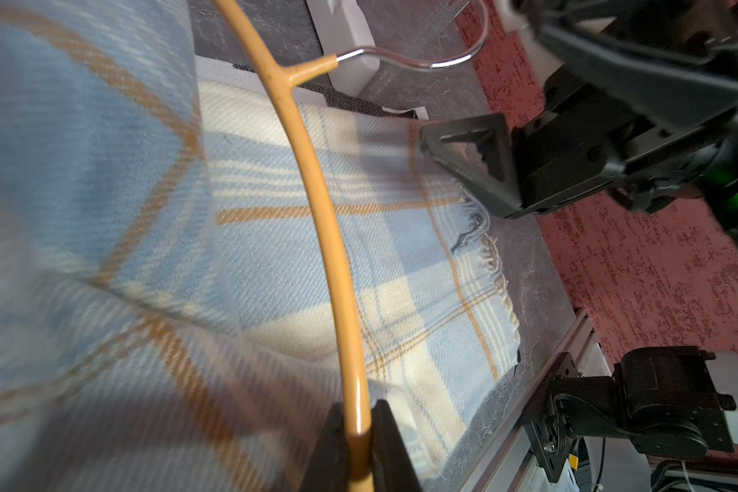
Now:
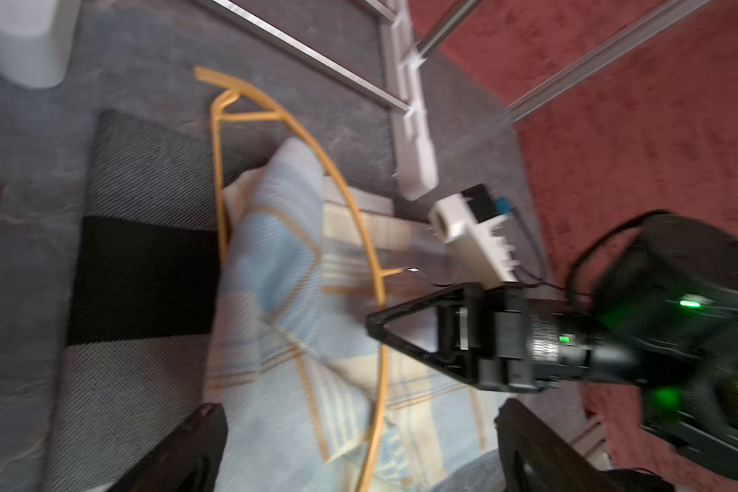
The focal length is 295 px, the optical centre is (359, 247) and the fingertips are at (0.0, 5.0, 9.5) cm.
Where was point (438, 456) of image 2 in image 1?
[450, 407]
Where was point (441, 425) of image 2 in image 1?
[445, 367]
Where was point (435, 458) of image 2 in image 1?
[448, 410]
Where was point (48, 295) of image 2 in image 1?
out of view
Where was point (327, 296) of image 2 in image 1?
[232, 224]
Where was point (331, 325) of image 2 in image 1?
[247, 264]
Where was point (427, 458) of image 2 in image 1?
[438, 414]
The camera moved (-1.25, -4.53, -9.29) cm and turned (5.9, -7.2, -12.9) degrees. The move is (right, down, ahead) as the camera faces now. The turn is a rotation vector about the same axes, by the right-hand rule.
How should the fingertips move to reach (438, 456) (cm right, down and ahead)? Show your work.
In image 1: (450, 407)
Lens distortion: small, but non-square pixels can throw off triangulation
Depth ≈ 29.2 cm
Right of the camera ≈ 7.8 cm
Down from the camera ≈ 19.4 cm
From the fingertips = (right, down, depth) − fingertips = (7.8, 19.4, 29.2) − (0.0, 5.0, 9.5) = (7.8, 14.4, 19.7) cm
Between the fingers? no
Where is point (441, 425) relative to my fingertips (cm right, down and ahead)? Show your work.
In image 1: (445, 367)
Lens distortion: small, but non-square pixels can throw off triangulation
Depth ≈ 30.9 cm
Right of the camera ≈ 8.5 cm
Down from the camera ≈ 17.5 cm
From the fingertips = (right, down, depth) − fingertips = (8.5, 17.5, 30.9) − (0.0, 5.0, 9.5) = (8.5, 12.5, 21.4) cm
Between the fingers? no
